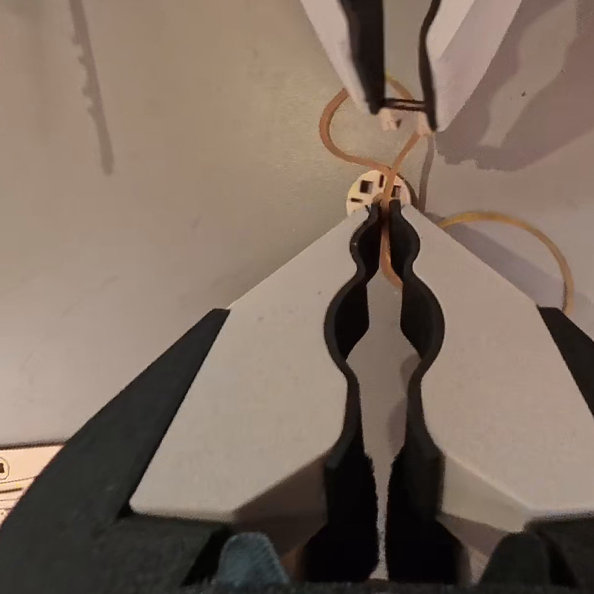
[request] point 270,11 or point 505,476 nearer to camera
Tell me briefly.
[reply] Between point 505,476 and point 270,11, the nearer to the camera turns out to be point 505,476.
[request] point 473,497 or point 576,80 nearer to camera
Tell me briefly.
[reply] Between point 576,80 and point 473,497, the nearer to the camera turns out to be point 473,497.
[request] point 448,247 or point 118,57 nearer to camera
Tell me briefly.
[reply] Between point 118,57 and point 448,247, the nearer to the camera turns out to be point 448,247.
[request] From the camera, how far is point 398,83 (millimetres)? Tell me briefly.
[reply] Looking through the camera, point 398,83 is about 153 mm away.
[request] How far from point 398,83 is point 448,247 (millimetres)? Tell me briefly.
[reply] A string stretched from point 448,247 to point 398,83 would measure 70 mm.
[request] Please determine how far apart point 576,80 and point 118,57 are. (in millimetres) Tell me briefly.
[reply] In the real scene, point 576,80 and point 118,57 are separated by 155 mm, point to point.
[request] Distance of point 270,11 relative to point 473,497 (millimetres)? Tell me briefly.
[reply] Point 473,497 and point 270,11 are 159 mm apart.
